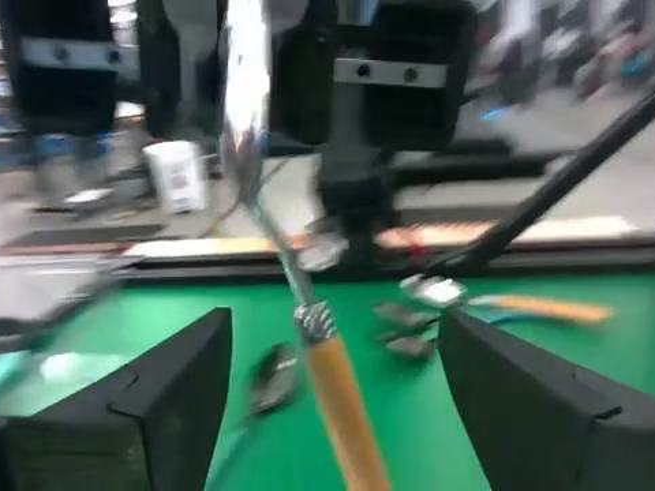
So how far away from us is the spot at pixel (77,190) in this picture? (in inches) ~171.6 inches
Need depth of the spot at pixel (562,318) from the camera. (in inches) ~17.3 inches
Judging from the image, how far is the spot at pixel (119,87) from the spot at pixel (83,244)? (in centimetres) ~362.7 centimetres
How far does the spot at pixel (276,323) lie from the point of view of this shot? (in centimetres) ~48.5 centimetres
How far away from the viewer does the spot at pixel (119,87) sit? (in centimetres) ~17.8 centimetres
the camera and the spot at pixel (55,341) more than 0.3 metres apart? Yep
